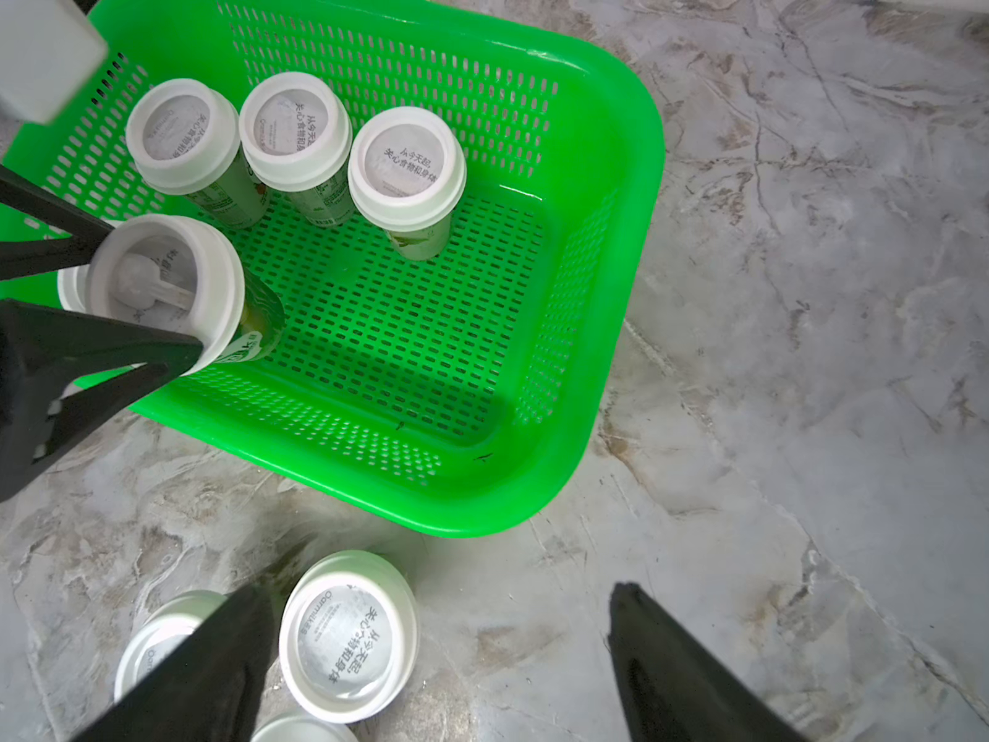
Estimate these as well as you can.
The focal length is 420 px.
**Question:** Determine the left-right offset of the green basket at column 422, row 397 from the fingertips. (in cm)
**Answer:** Best guess: 1.5 cm to the left.

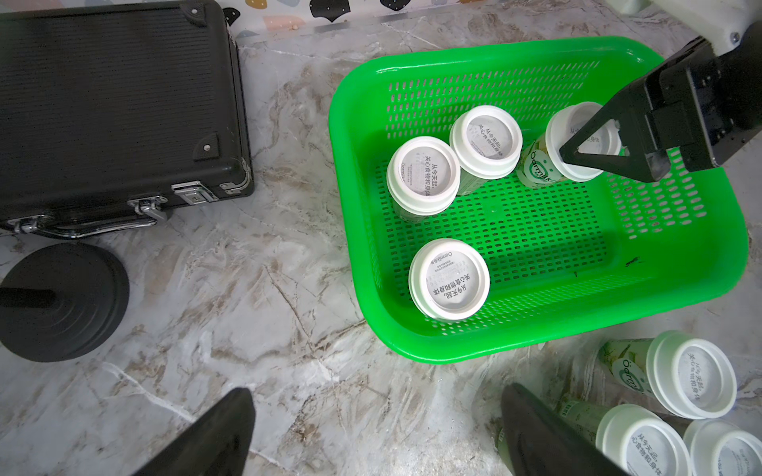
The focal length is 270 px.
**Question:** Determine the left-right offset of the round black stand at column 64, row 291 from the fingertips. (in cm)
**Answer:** Best guess: 30.8 cm to the left.

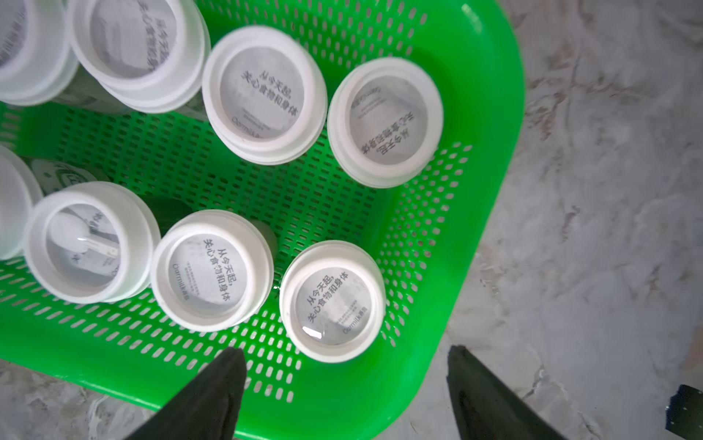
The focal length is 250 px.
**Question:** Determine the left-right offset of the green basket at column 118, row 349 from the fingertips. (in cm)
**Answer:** Best guess: 13.6 cm to the left.

